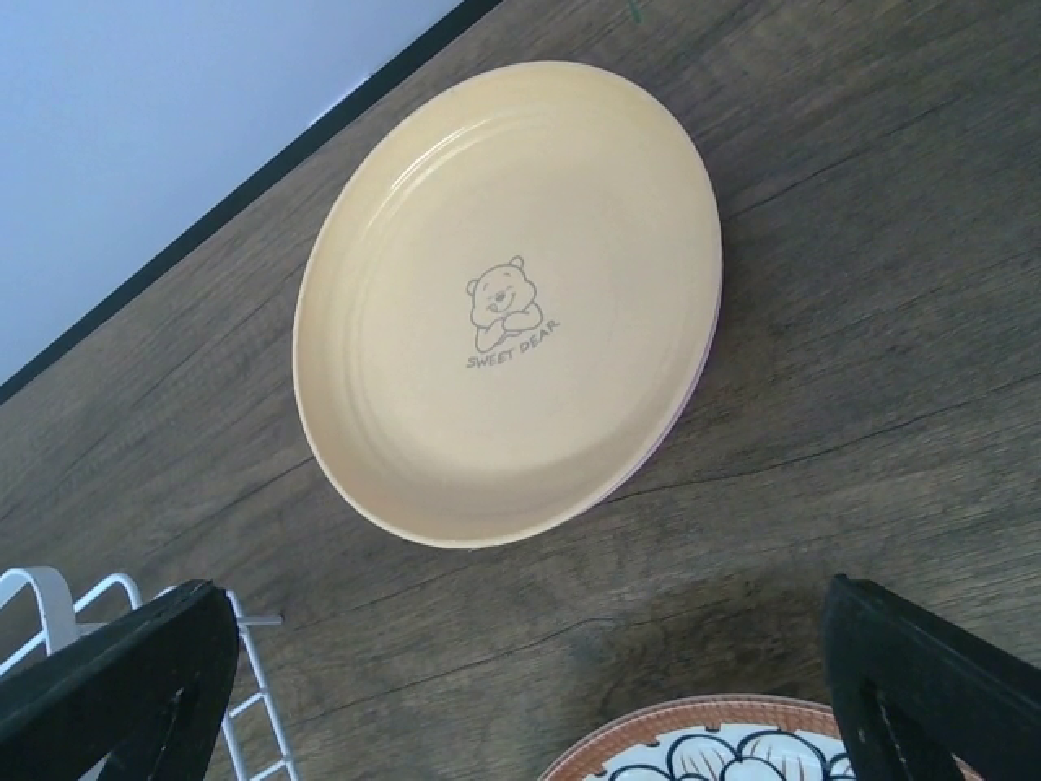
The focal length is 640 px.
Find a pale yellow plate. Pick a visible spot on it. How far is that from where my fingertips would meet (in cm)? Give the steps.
Where the fingertips would meet: pixel (527, 619), depth ≈ 9.5 cm
Pale yellow plate: pixel (508, 308), depth ≈ 27.2 cm
Forward = object depth - fingertip depth = 27.2 - 9.5 = 17.7 cm
Right of the fingertips ≈ -0.5 cm
Down from the fingertips ≈ -6.9 cm
Total distance = √(forward² + right² + down²) = √(17.7² + (-0.5)² + (-6.9)²) = 19.0 cm
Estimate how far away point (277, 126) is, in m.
0.39
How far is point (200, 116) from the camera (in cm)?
36.9
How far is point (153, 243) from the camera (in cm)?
44.2
